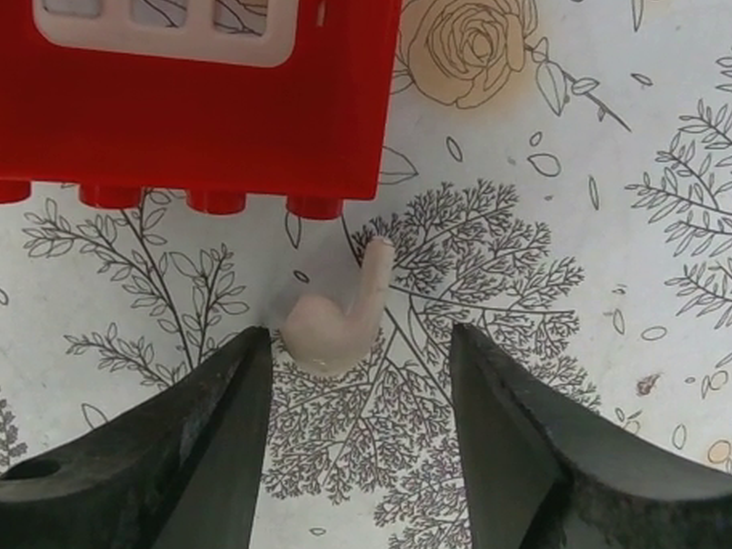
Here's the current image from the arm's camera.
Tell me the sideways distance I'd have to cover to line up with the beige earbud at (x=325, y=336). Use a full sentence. Taken left-right from the claw, the beige earbud at (x=325, y=336) is located 0.008m to the left.
